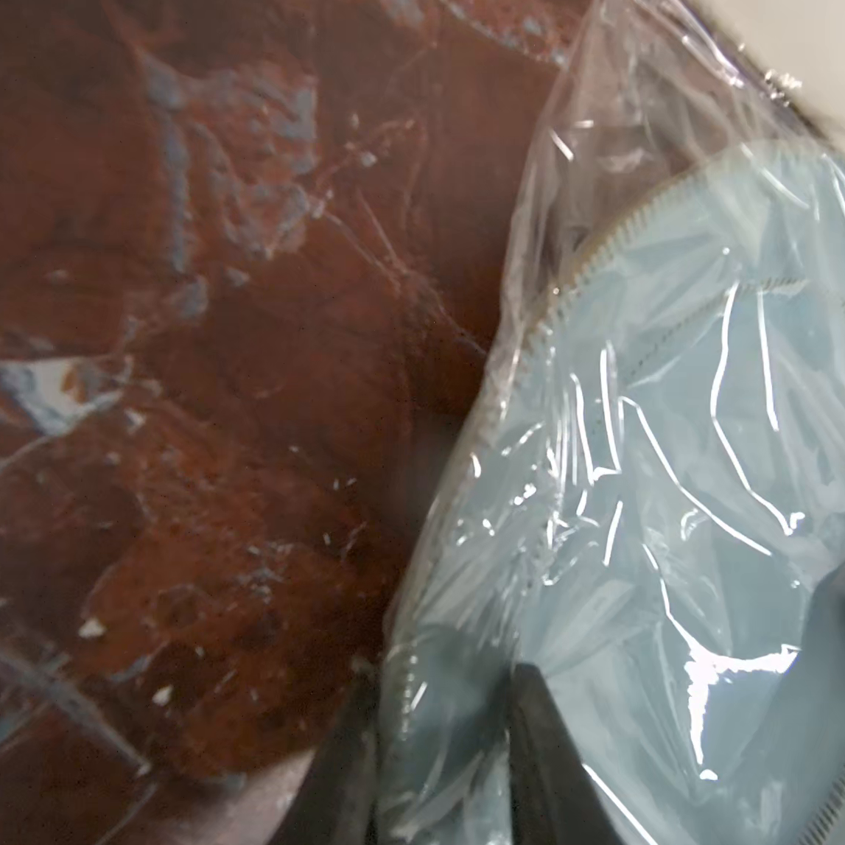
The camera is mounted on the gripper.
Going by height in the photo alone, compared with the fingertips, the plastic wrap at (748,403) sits higher.
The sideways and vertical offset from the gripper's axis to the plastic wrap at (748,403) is 7 cm to the right and 4 cm up.
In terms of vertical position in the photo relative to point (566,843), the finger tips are further up.
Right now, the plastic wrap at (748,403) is 9 cm from the gripper tips.
